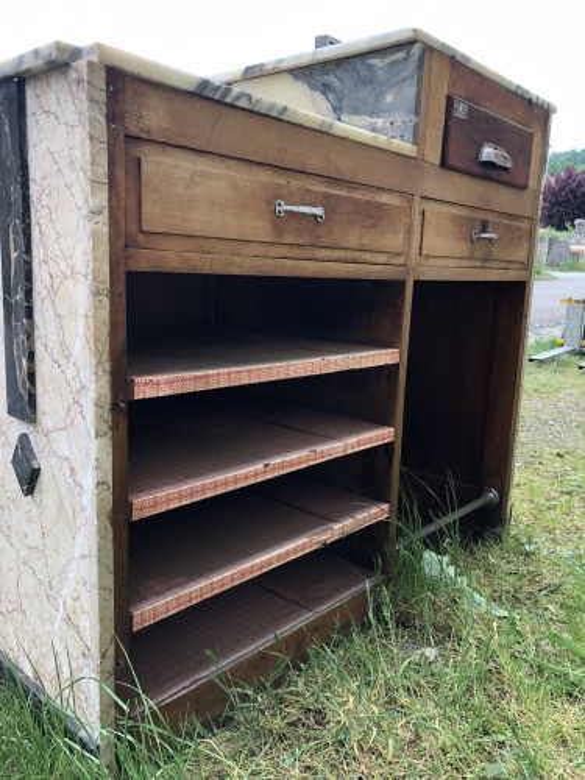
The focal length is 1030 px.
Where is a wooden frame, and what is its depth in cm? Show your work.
Location: (323, 364)
Opposite edges: (173, 719), (431, 50)
Span in the image = sqrt((431 - 173)^2 + (719 - 50)^2) = 717 px
True span ≈ 127.2 cm
Distance = focal length * true span / span in the image = 1030 * 127.2 / 717 = 182.7 cm
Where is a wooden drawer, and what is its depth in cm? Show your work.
Location: (251, 208)
Opposite edges: (127, 192), (407, 233)
Span in the image = sqrt((407 - 127)^2 + (233 - 192)^2) = 283 px
True span ≈ 41.3 cm
Distance = focal length * true span / span in the image = 1030 * 41.3 / 283 = 150.3 cm
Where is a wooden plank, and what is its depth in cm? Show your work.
Location: (120, 375)
Opposite edges: (111, 70), (120, 693)
Span in the image = sqrt((120 - 111)^2 + (693 - 70)^2) = 623 px
True span ≈ 83.6 cm
Distance = focal length * true span / span in the image = 1030 * 83.6 / 623 = 138.2 cm
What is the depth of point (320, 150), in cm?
160.9
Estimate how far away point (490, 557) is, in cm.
221.8
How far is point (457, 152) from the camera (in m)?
1.873
